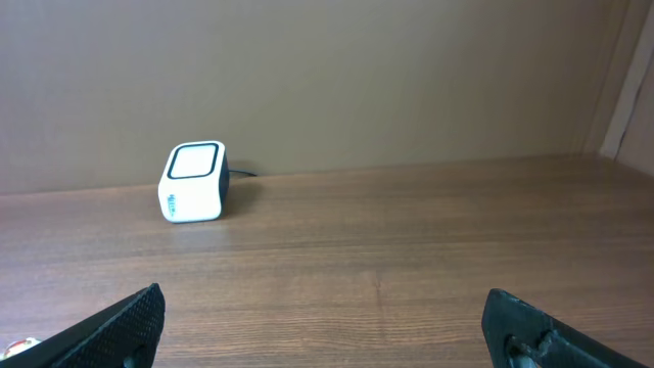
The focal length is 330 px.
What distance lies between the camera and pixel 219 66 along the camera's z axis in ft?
1.854

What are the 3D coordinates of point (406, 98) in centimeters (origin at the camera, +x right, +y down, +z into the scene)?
(15.0, -15.3, 60.2)

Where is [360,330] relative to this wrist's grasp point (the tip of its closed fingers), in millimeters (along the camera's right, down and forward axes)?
(34, 104, 215)

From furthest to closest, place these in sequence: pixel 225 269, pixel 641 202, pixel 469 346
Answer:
pixel 641 202 → pixel 225 269 → pixel 469 346

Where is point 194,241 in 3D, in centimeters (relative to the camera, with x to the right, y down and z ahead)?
(-18.1, 8.3, 46.3)

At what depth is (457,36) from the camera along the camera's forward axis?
0.558m

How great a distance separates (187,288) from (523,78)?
2.101 ft

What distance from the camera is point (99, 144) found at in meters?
0.615

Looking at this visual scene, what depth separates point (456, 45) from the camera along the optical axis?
565mm

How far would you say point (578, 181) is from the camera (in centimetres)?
55.5

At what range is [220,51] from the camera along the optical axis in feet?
1.819

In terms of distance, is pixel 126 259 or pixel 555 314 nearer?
pixel 555 314

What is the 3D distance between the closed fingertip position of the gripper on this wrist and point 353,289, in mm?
278

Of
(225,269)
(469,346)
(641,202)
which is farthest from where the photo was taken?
(641,202)

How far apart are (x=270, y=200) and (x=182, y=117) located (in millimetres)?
228

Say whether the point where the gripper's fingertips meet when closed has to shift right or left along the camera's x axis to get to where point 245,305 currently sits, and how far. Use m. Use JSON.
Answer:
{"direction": "left", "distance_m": 0.082}

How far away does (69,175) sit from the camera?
0.638 m

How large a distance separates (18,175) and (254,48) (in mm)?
524

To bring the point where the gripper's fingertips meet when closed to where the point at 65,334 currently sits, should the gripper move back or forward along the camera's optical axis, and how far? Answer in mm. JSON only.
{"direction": "back", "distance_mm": 29}

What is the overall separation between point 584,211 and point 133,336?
574 mm

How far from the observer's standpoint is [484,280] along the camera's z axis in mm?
360

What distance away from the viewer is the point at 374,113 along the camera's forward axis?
2.008ft

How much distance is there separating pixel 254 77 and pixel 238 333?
41.9 centimetres

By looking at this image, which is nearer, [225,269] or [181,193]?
[225,269]

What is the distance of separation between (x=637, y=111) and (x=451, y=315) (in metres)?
0.583

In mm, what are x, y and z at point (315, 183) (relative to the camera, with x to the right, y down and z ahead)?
(-16, 1, 607)
